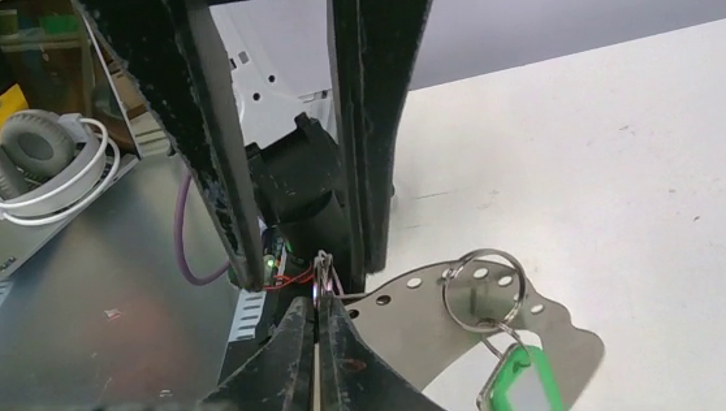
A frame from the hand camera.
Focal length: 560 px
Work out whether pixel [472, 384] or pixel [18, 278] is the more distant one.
Pixel [18, 278]
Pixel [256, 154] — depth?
453 millimeters
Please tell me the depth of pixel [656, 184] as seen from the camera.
505 millimeters
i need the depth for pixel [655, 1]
733 millimeters
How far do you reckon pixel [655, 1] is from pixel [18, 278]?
866 millimeters
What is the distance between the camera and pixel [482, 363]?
414 millimeters
